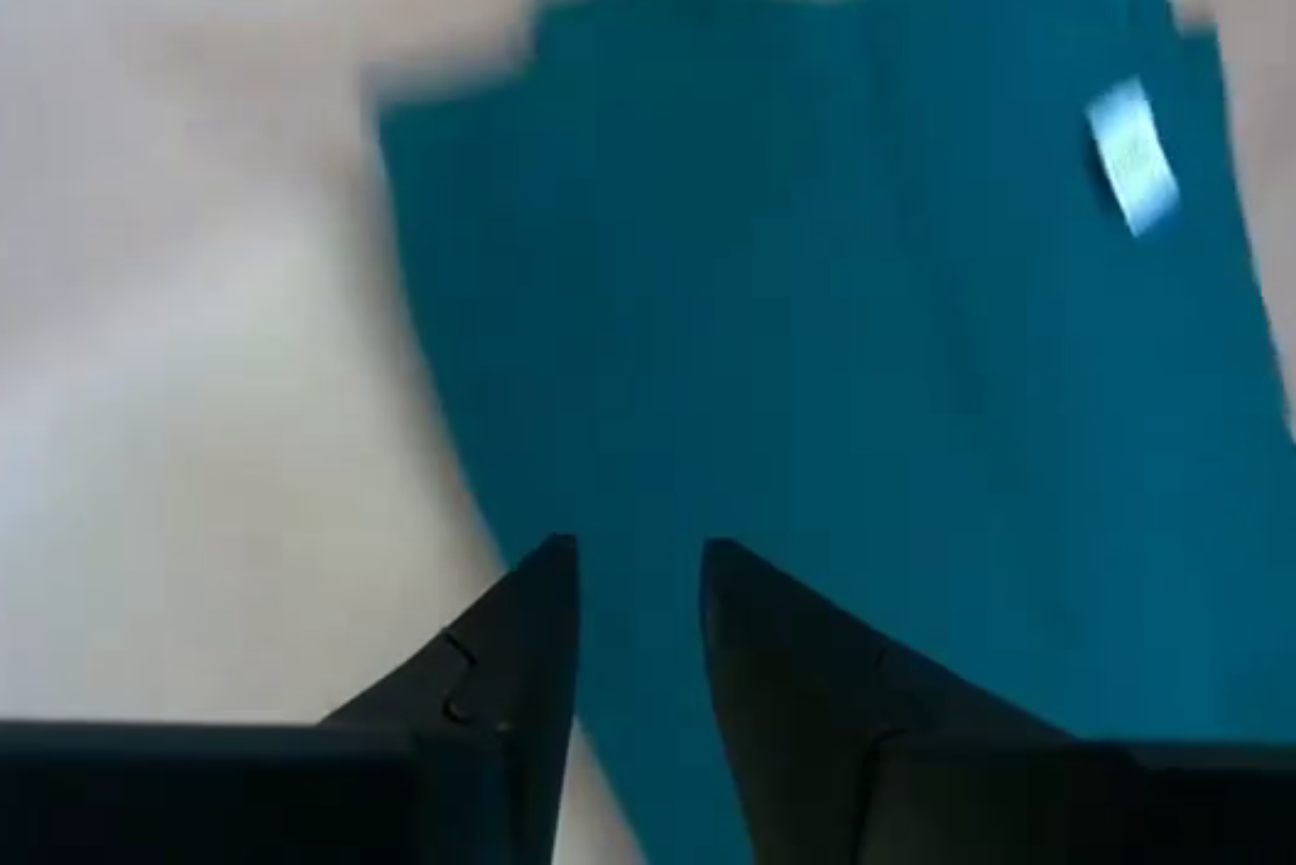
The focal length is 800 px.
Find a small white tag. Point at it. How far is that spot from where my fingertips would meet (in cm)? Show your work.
Where the fingertips would meet: at (636, 571), depth ≈ 11.0 cm
Small white tag: at (1135, 165), depth ≈ 21.2 cm
Forward = object depth − fingertip depth = 21.2 − 11.0 = 10.2 cm
Right of the fingertips ≈ 14.5 cm
Down from the fingertips ≈ -9.1 cm
Straight-line distance = √(forward² + right² + down²) = √(10.2² + 14.5² + (-9.1)²) = 19.9 cm
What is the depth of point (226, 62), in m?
0.125
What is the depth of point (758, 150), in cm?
16.3
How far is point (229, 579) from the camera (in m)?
0.121
